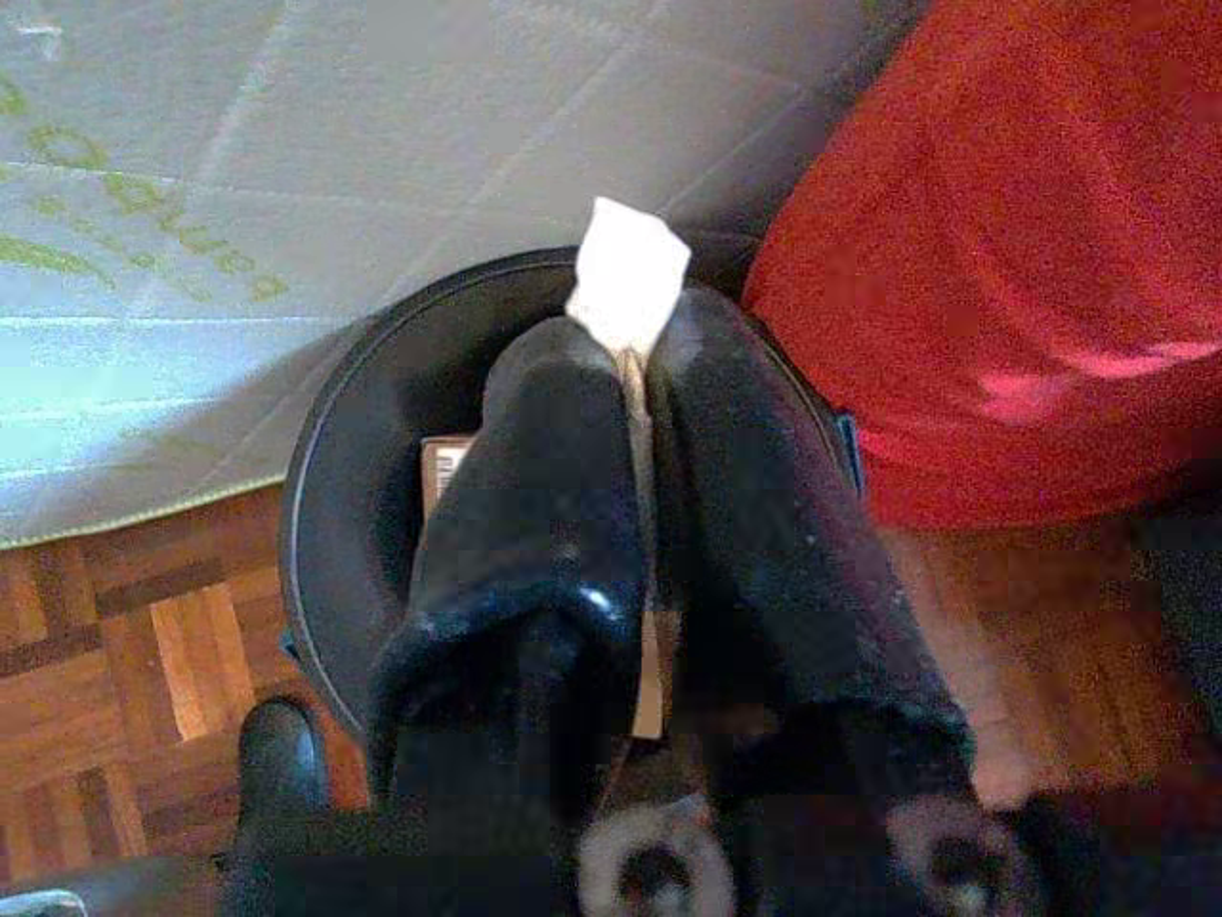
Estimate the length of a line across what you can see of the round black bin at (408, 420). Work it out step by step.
Physical span ≈ 21.4 cm
Edges: (298, 655), (481, 266)
Span in pixels = √((481 - 298)² + (655 - 266)²) = 430 px
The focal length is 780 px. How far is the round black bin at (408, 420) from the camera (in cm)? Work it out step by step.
Depth = focal length · physical span / span in pixels = 780 · 21.4 / 430 = 38.8 cm
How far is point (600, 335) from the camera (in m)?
0.080
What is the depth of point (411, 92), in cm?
24.6
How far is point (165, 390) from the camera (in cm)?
40.5
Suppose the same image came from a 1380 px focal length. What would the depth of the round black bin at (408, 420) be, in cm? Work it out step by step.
Depth = focal length · physical span / span in pixels = 1380 · 21.4 / 430 = 68.7 cm
